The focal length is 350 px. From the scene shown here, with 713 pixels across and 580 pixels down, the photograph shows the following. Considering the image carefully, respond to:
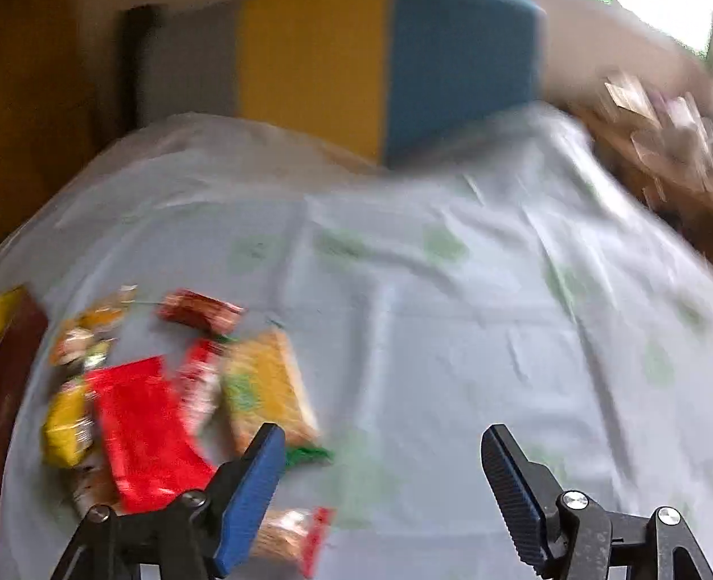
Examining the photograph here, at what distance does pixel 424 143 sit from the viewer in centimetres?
79.9

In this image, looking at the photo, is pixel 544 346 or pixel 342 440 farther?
pixel 544 346

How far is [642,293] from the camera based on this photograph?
0.932 ft

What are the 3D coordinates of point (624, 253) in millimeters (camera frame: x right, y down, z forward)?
(319, -56, 331)

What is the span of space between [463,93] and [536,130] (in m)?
0.189

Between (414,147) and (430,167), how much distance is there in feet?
0.274

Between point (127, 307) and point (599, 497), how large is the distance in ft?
1.392

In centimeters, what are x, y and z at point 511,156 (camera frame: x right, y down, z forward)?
(31.9, -29.4, 65.6)

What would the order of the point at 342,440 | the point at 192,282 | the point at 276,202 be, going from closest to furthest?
1. the point at 342,440
2. the point at 192,282
3. the point at 276,202

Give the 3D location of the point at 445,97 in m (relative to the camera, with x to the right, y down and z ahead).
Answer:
(0.198, -0.463, 0.723)

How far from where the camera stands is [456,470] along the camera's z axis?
187mm

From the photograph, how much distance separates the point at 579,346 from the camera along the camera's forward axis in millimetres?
247

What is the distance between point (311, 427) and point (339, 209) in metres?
0.249

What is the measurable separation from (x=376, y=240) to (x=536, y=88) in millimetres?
685

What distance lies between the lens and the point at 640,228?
1.273 ft

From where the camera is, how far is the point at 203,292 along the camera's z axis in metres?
0.301

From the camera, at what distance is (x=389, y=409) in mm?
219

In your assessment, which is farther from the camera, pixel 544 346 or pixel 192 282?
pixel 192 282

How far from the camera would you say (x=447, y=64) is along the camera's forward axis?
67.6 centimetres

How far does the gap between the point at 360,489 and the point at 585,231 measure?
38.0cm

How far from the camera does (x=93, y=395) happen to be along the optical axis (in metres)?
0.181

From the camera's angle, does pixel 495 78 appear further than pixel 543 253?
Yes

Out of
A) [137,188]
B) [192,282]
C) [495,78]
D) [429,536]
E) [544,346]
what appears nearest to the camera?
[429,536]
